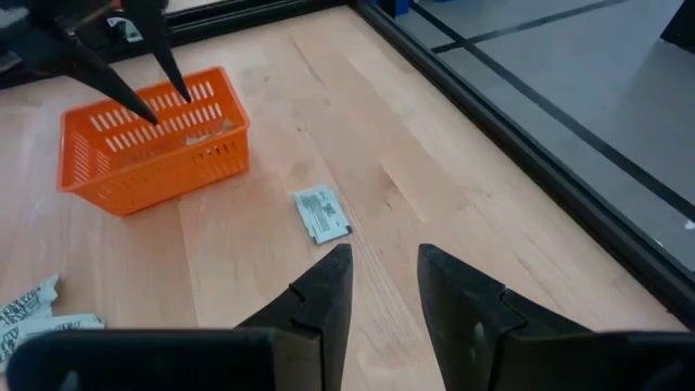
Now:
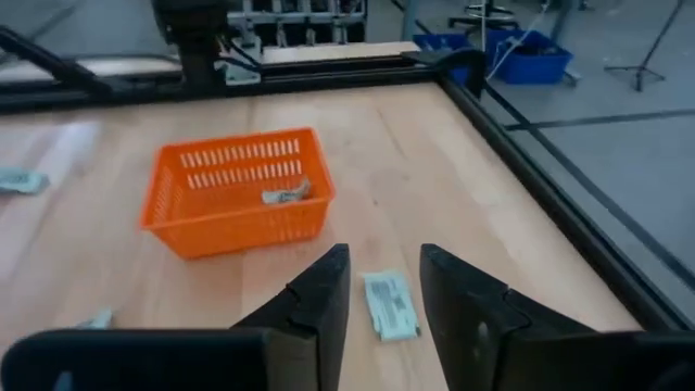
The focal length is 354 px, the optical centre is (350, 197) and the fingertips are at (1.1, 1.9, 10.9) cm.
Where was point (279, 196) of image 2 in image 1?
[203, 139]
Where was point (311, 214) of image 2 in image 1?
[234, 148]
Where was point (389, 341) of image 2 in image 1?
[324, 242]
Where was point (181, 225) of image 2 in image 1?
[104, 181]
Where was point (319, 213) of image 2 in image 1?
[242, 144]
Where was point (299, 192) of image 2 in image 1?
[222, 133]
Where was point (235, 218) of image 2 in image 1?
[157, 164]
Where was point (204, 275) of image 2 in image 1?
[143, 229]
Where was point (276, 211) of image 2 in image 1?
[197, 149]
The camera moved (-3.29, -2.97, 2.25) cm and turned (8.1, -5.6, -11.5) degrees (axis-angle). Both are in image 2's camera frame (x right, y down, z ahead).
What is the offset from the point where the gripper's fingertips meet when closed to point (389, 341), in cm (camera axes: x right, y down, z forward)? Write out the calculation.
In image 1: (324, 242)
Lens distortion: small
Without the rotation = (324, 242) rotated by (-8.1, 5.6, 11.5) degrees = (344, 291)
Shift in y = 291 - 341 = -50 px
Pixels from centre = 291 - 197 = 94 px
Depth = (focal length × move down - pixels from centre × move ahead) / shift = (354 × (-2.97) - 94 × 2.25) / (-50) = (-1051.38 - 211.5) / (-50) = -1262.88 / (-50) = 25.3 cm
Right of the camera = (x - centre x) × depth / focal length = (389 - 350) × 25.3 / 354 = 2.8 cm
Down from the camera = (y - centre y) × depth / focal length = (341 - 197) × 25.3 / 354 = 10.3 cm
Offset = (right, down, depth) - fingertips = (2.8, 10.3, 25.3) - (1.1, 1.9, 10.9) = (1.7, 8.4, 14.4) cm
If I closed now, would that point be between the fingertips? no
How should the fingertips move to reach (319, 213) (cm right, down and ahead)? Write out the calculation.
In image 1: (242, 144)
Lens distortion: small
Without the rotation = (242, 144) rotated by (-8.1, 5.6, 11.5) degrees = (287, 179)
Shift in y = 179 - 213 = -34 px
Pixels from centre = 179 - 197 = -18 px
Depth = (focal length × move down - pixels from centre × move ahead) / shift = (354 × (-2.97) - (-18) × 2.25) / (-34) = (-1051.38 - (-40.5)) / (-34) = -1010.88 / (-34) = 29.7 cm
Right of the camera = (x - centre x) × depth / focal length = (319 - 350) × 29.7 / 354 = -2.6 cm
Down from the camera = (y - centre y) × depth / focal length = (213 - 197) × 29.7 / 354 = 1.3 cm
Offset = (right, down, depth) - fingertips = (-2.6, 1.3, 29.7) - (1.1, 1.9, 10.9) = (-3.7, -0.6, 18.8) cm
If I closed now, would that point be between the fingertips? no
